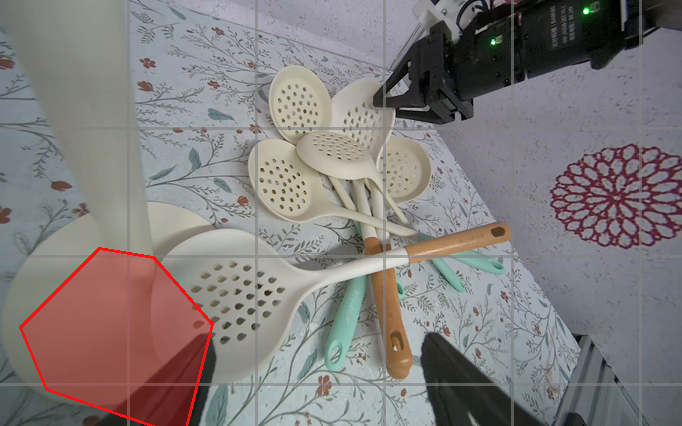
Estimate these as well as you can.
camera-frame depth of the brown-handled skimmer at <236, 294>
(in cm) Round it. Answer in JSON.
{"result_cm": 21}
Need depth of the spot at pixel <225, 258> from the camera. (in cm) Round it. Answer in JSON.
{"result_cm": 22}
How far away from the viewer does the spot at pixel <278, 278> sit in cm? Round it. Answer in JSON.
{"result_cm": 23}
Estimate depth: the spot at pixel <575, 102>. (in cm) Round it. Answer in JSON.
{"result_cm": 45}
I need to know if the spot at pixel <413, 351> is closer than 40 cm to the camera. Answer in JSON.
{"result": true}
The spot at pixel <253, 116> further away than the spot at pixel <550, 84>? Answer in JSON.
{"result": false}
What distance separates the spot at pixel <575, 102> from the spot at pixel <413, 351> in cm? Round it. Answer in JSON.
{"result_cm": 54}
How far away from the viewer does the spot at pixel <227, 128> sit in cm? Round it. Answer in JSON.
{"result_cm": 30}
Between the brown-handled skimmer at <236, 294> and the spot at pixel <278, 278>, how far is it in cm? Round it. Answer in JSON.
{"result_cm": 4}
